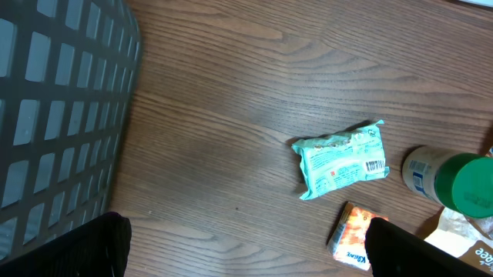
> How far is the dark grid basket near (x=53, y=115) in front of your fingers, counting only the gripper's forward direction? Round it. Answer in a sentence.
To be level with the dark grid basket near (x=53, y=115), the gripper must still advance 8cm.
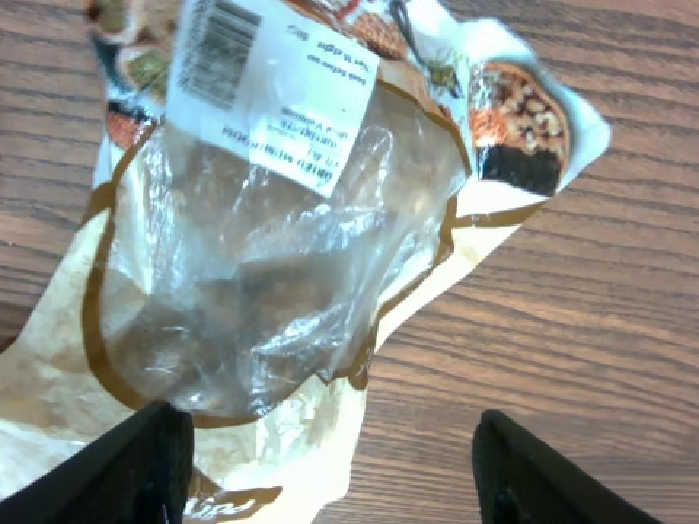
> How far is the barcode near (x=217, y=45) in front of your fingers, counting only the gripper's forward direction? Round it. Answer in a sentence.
To be level with the barcode near (x=217, y=45), the gripper must still advance 6cm.
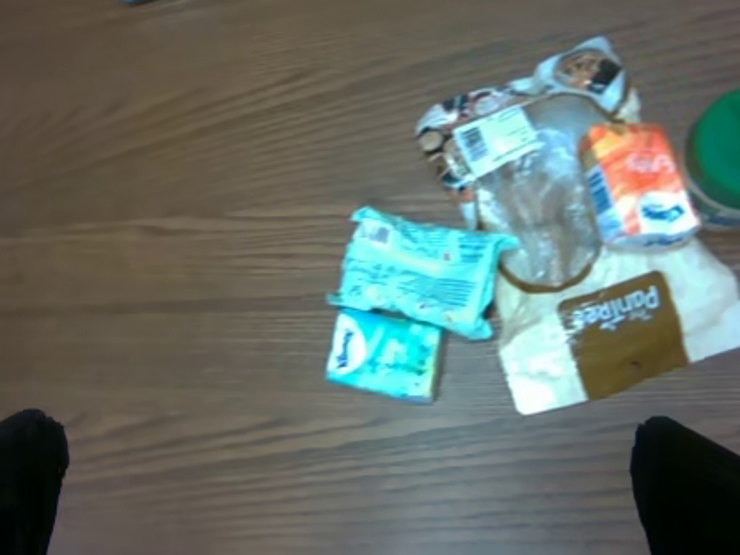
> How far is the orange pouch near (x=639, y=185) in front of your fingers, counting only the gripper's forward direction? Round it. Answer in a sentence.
To be level with the orange pouch near (x=639, y=185), the gripper must still advance 25cm.
